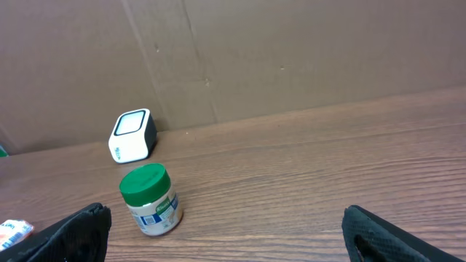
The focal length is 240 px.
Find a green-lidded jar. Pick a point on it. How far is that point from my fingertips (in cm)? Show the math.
Where the fingertips would meet: pixel (230, 216), depth ≈ 9.5 cm
Green-lidded jar: pixel (149, 195), depth ≈ 30.5 cm
Forward = object depth - fingertip depth = 30.5 - 9.5 = 21.0 cm
Right of the fingertips ≈ -10.5 cm
Down from the fingertips ≈ 5.0 cm
Distance = sqrt(forward^2 + right^2 + down^2) = sqrt(21.0^2 + (-10.5)^2 + 5.0^2) = 24.0 cm
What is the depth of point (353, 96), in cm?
57.7
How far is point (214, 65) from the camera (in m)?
0.59
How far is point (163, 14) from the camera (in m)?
0.55
